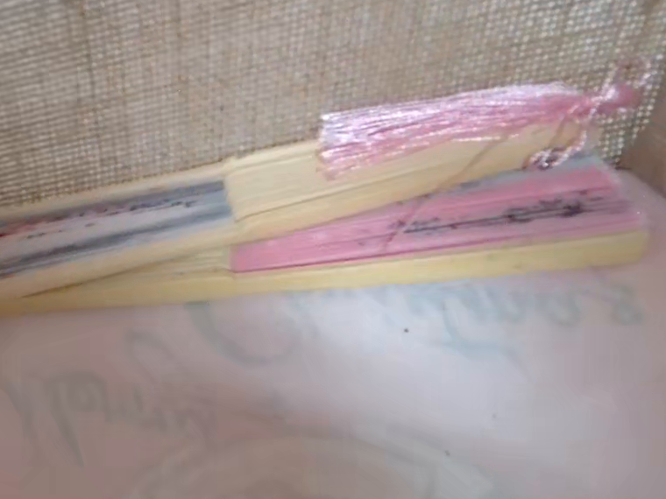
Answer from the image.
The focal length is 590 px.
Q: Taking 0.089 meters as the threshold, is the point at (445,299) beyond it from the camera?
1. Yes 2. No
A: 1. Yes
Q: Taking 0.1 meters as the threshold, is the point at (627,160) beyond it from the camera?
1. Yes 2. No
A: 1. Yes
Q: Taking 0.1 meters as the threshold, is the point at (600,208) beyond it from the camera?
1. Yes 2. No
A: 1. Yes
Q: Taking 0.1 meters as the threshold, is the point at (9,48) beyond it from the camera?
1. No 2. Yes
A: 2. Yes
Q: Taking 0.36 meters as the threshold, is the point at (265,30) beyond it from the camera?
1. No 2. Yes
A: 1. No
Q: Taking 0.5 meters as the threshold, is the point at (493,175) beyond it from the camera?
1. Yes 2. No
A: 2. No
